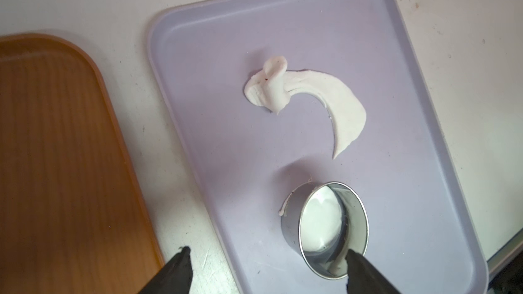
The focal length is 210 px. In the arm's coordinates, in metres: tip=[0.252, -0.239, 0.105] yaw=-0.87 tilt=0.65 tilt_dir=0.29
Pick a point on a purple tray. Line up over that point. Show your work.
Purple tray: pixel (225, 163)
Spot straight below the gripper: (236, 221)
Error right in the image ≈ -0.010 m
Error up in the image ≈ 0.047 m
Image right, in the arm's axes = (cos(yaw), sin(yaw)) = (cos(-0.87), sin(-0.87)) = (0.645, -0.764)
Image up, in the arm's axes = (-sin(yaw), cos(yaw)) = (0.764, 0.645)
Move = error right · image right + error up · image up = -0.010 · (0.645, -0.764) + 0.047 · (0.764, 0.645) = (0.029, 0.038) m
Target = tip + move = (0.252, -0.239) + (0.029, 0.038) = (0.281, -0.201) m
Length of the move = √(0.029² + 0.038²) = 0.048 m
Lined up to begin with (within 0.02 m)? 0.048 ≥ 0.02, so no
